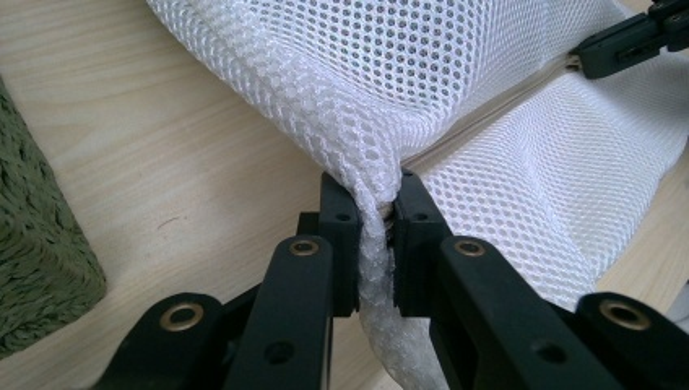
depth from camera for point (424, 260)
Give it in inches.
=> 3.2 inches.
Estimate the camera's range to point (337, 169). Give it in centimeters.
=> 9.8 centimeters.
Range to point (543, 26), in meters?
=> 0.209 meters.
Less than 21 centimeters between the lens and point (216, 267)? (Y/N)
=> Y.
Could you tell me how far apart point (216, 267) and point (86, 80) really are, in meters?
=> 0.113 meters.
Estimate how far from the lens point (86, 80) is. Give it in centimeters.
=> 16.8 centimeters.
